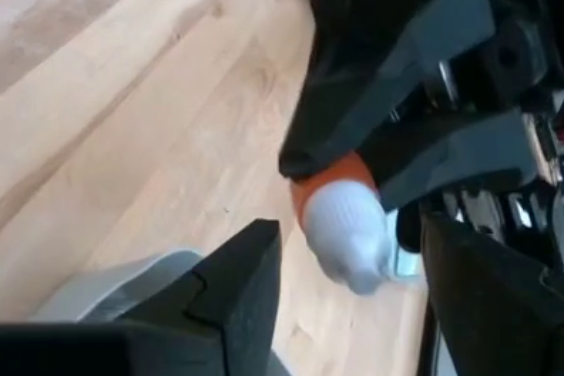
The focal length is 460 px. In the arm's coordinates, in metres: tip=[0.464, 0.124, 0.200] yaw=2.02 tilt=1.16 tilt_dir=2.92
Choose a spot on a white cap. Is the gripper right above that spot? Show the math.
White cap: pixel (346, 227)
Spot straight below the gripper: (353, 228)
Gap right in the picture: about -0.010 m
Gap up in the picture: about -0.003 m
Picture right, in the arm's axes = (cos(yaw), sin(yaw)) = (cos(2.02), sin(2.02)) = (-0.434, 0.901)
Picture up, in the arm's axes = (-sin(yaw), cos(yaw)) = (-0.901, -0.434)
Move = gap right * picture right + gap up * picture up = -0.010 * (-0.434, 0.901) + (-0.003) * (-0.901, -0.434) = (0.007, -0.008) m
Target = tip + move = (0.464, 0.124) + (0.007, -0.008) = (0.471, 0.116) m
Distance to move = sqrt(0.007^2 + (-0.008)^2) = 0.011 m
Lined up (within 0.02 m)? 0.011 < 0.02, so yes
